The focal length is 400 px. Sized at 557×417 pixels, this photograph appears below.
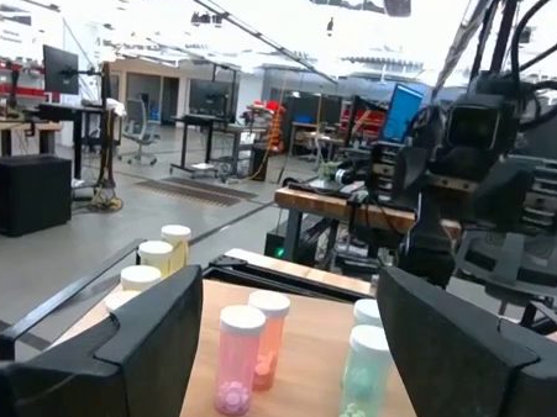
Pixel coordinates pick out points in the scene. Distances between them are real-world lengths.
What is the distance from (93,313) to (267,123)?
210.84 inches

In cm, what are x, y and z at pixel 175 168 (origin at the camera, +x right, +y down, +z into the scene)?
(-158.7, -61.7, 612.5)

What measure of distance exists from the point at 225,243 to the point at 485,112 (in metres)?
3.248

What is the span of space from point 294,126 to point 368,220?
156.23 inches

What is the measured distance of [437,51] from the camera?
4.865 meters

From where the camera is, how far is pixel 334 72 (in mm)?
5156

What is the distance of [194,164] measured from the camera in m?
6.162

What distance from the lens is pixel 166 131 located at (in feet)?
20.895

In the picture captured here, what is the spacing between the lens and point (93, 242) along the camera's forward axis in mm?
3145

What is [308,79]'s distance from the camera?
5.326 metres

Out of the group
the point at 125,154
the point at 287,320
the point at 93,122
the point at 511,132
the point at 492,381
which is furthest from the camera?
the point at 125,154

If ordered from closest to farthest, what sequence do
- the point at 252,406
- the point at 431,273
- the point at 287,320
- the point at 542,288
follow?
the point at 252,406, the point at 287,320, the point at 431,273, the point at 542,288

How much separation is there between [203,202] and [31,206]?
199.2 centimetres

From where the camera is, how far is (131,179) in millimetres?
5347

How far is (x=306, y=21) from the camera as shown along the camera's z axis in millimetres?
5059

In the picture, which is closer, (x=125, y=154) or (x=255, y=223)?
(x=255, y=223)

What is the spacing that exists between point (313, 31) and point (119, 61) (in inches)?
103.08

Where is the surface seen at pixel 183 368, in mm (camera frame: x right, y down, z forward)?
(-21, 35, 85)

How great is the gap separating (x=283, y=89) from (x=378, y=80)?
1223 mm

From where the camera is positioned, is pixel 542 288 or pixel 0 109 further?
pixel 0 109

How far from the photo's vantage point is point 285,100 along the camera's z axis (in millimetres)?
5434

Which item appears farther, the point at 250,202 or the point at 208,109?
the point at 208,109

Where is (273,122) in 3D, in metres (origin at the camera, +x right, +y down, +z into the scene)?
(-0.074, -1.150, 5.405)
